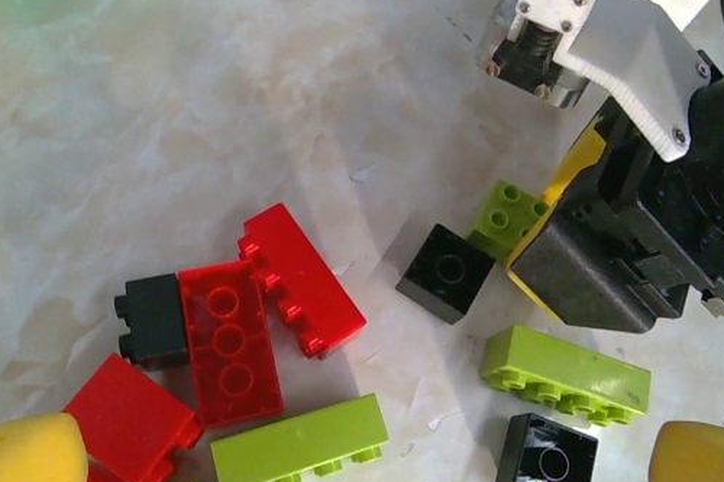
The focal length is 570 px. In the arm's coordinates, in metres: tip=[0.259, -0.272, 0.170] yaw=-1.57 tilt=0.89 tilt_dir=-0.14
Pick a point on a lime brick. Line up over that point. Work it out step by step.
Lime brick: pixel (532, 365)
Going straight down, the gripper lands at: (305, 472)
Offset right in the picture: about 0.090 m
Offset up in the picture: about 0.042 m
Picture right, in the arm's axes = (cos(yaw), sin(yaw)) = (cos(-1.57), sin(-1.57)) = (0.001, -1.000)
Picture up, in the arm's axes = (-sin(yaw), cos(yaw)) = (1.000, 0.001)
Move = offset right * picture right + offset up * picture up = 0.090 * (0.001, -1.000) + 0.042 * (1.000, 0.001) = (0.042, -0.090) m
Target = tip + move = (0.259, -0.272) + (0.042, -0.090) = (0.301, -0.362) m
Length of the move = sqrt(0.042^2 + (-0.090)^2) = 0.099 m
Already lined up (within 0.02 m)? 0.099 >= 0.02, so no
